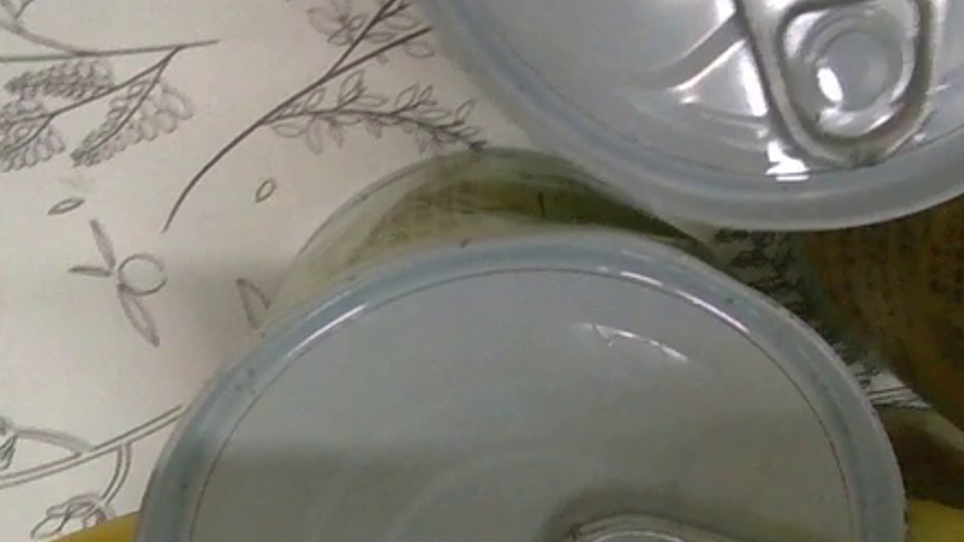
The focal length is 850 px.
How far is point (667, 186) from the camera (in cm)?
7.6
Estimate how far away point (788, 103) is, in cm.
7.4
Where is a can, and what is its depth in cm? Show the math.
Pixel: (532, 499)
Opposite edges: (162, 460), (892, 460)
Size in the image = 892 - 162 = 730 px
True size: about 7.0 cm
Depth = focal length * true size / size in the image = 850 * 7.0 / 730 = 8.2 cm
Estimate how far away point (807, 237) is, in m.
0.129
